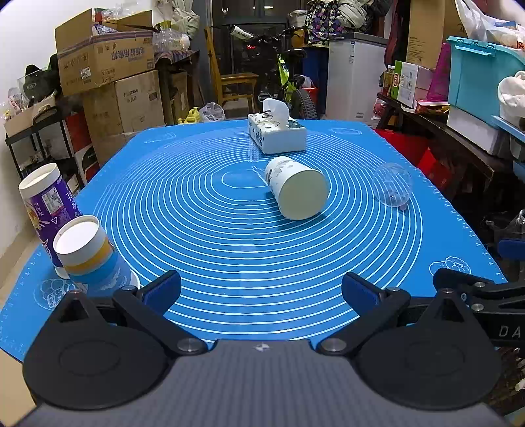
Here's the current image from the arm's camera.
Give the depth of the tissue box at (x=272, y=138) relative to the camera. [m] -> Estimated at 0.450 m.
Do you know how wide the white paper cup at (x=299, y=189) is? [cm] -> Just about 6.3 cm.
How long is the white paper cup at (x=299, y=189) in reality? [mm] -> Around 89 mm long.
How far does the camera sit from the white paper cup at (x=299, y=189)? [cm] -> 28.5 cm from the camera.
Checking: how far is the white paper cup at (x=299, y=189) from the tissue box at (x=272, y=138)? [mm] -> Around 202 mm, point to point.
